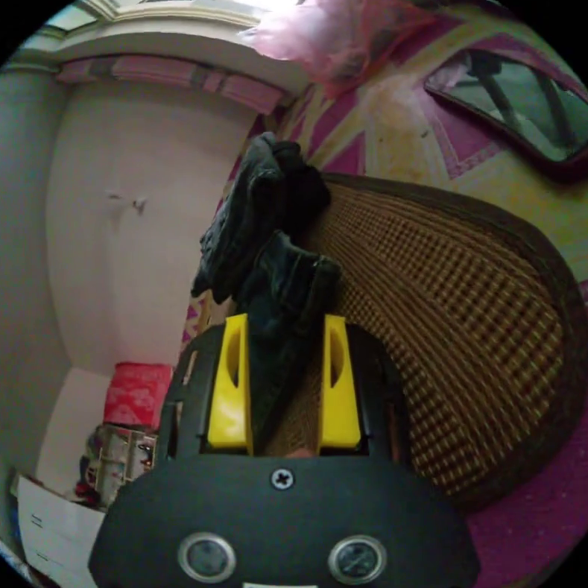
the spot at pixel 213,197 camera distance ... 191 cm
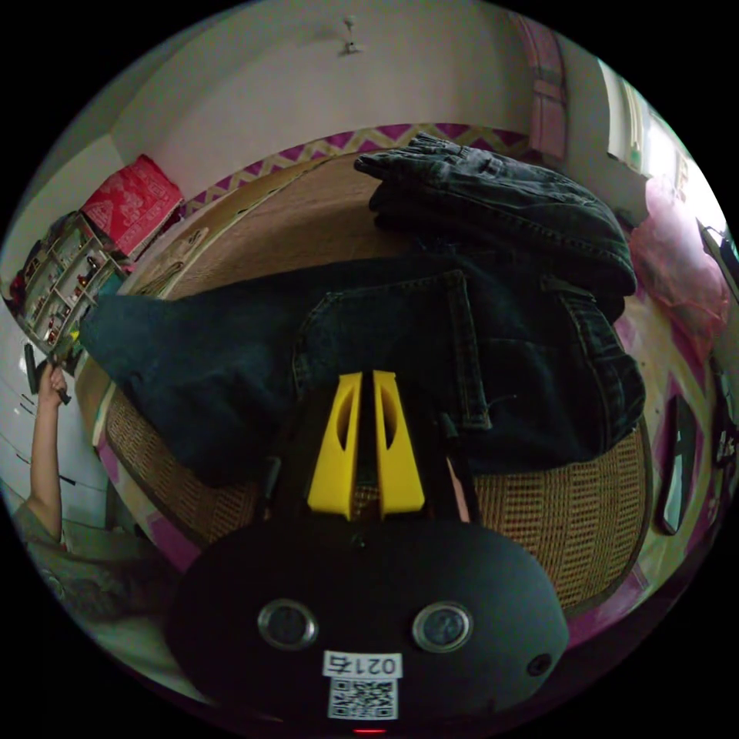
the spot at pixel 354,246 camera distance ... 37 cm
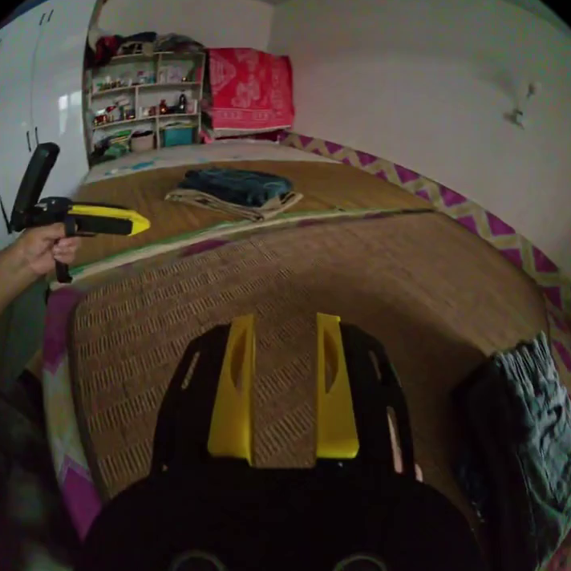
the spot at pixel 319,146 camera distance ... 232 cm
